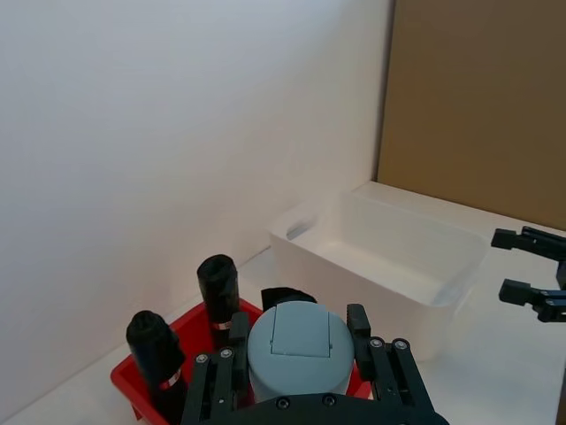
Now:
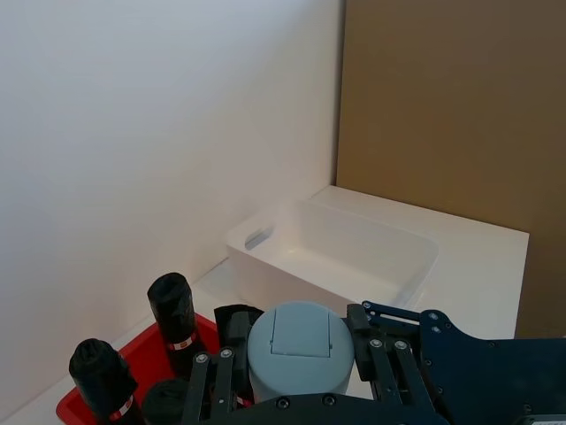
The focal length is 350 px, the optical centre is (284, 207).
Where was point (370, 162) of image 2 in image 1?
[414, 158]
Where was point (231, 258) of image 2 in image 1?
[273, 247]
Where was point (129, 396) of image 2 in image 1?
[178, 368]
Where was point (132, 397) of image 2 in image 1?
[180, 369]
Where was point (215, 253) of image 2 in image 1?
[256, 242]
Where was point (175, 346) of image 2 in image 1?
[220, 326]
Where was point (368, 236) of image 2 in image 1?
[412, 231]
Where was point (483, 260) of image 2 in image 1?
[535, 263]
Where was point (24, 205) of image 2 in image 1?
[87, 184]
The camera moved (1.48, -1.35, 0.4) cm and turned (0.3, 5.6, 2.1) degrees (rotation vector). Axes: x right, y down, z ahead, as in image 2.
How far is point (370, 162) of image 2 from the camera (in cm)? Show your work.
Match in image 1: (414, 158)
Lens distortion: small
Without the rotation = (414, 158) rotated by (-0.3, -5.6, -2.1) degrees = (374, 157)
Disparity in y = 157 − 162 = -5 px, too small to triangulate
Depth ≈ 91.4 cm
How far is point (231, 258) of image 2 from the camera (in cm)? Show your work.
Match in image 1: (273, 247)
Lens distortion: small
Without the rotation = (273, 247) rotated by (-0.3, -5.6, -2.1) degrees = (240, 250)
Disparity in x = 240 − 231 = 9 px, too small to triangulate
Depth ≈ 54.8 cm
